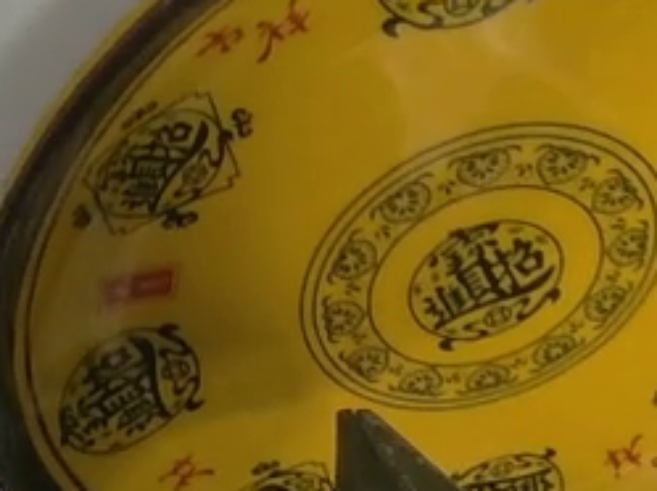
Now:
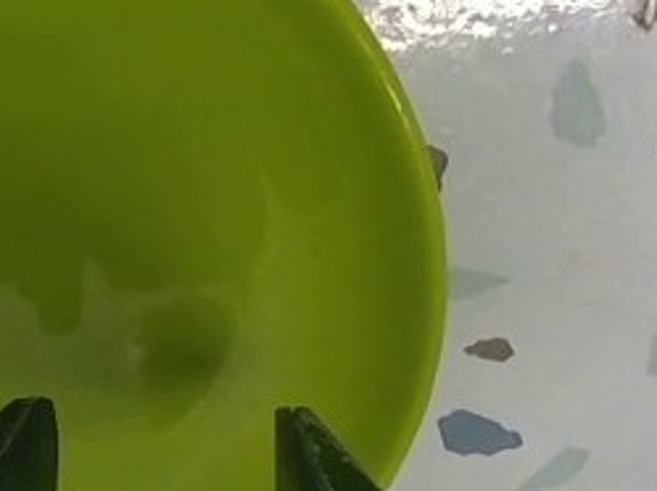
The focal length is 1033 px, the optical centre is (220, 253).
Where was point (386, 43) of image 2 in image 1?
out of view
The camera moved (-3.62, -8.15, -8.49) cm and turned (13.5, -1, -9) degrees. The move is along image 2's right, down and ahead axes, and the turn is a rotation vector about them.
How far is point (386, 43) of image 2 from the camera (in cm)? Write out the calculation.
In image 1: out of view, so can't triangulate
Depth ≈ 14.7 cm
